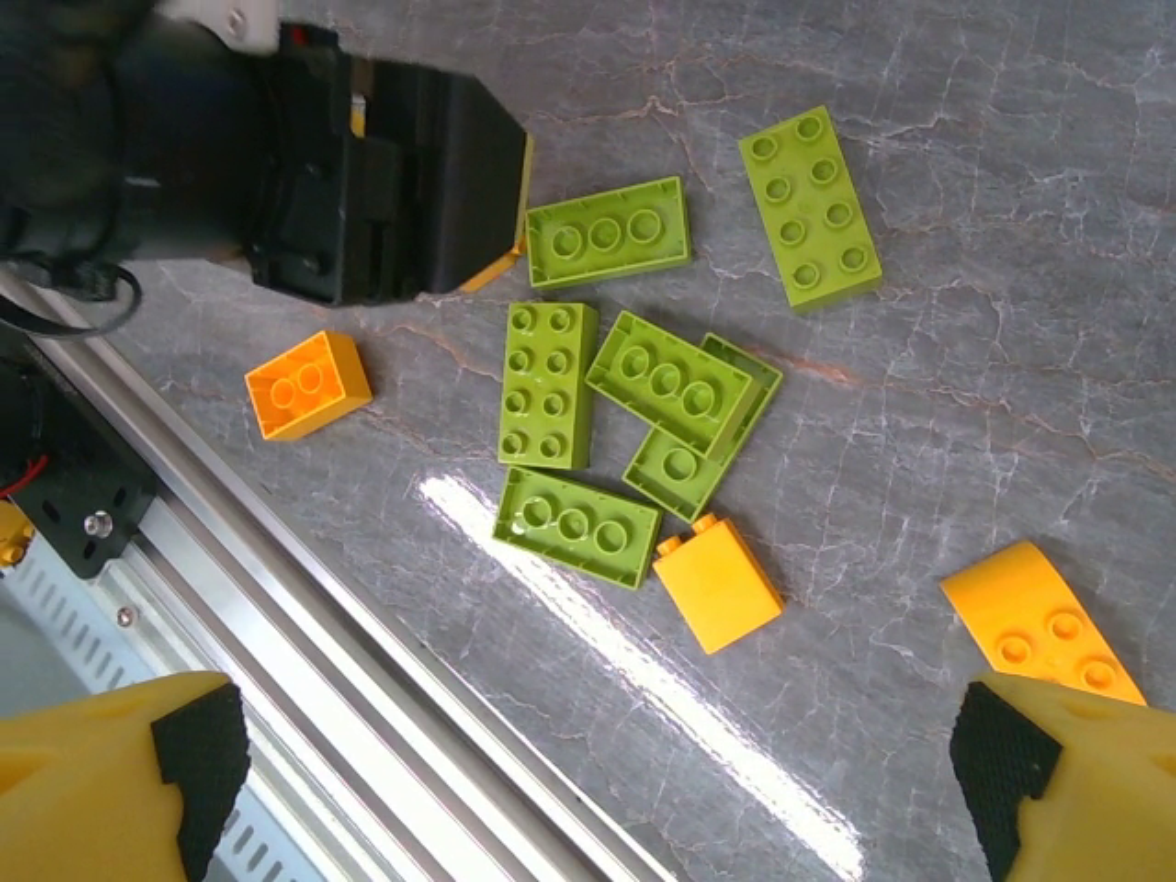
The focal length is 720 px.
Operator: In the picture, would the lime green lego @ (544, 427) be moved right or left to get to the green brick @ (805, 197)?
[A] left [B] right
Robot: [B]
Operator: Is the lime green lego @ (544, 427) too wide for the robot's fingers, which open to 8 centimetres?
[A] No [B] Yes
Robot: [A]
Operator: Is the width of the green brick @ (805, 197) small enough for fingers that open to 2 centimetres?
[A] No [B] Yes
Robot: [A]
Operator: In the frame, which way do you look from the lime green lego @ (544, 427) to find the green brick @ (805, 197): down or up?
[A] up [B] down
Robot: [A]
